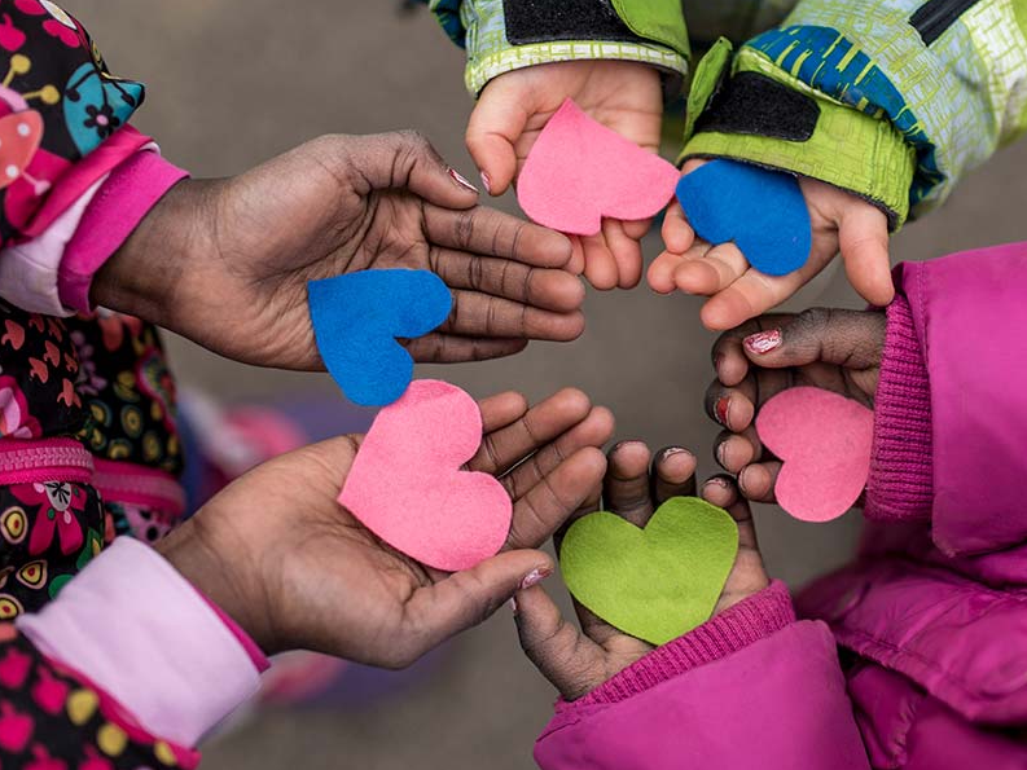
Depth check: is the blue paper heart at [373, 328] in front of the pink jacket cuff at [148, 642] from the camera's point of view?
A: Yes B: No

B

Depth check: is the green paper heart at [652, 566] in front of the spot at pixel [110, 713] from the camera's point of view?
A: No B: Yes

A

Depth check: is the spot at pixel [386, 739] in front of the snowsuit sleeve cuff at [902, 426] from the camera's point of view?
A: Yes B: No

B

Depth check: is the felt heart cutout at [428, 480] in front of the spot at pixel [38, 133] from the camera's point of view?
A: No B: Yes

A

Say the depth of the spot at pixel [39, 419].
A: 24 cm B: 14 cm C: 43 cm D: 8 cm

C

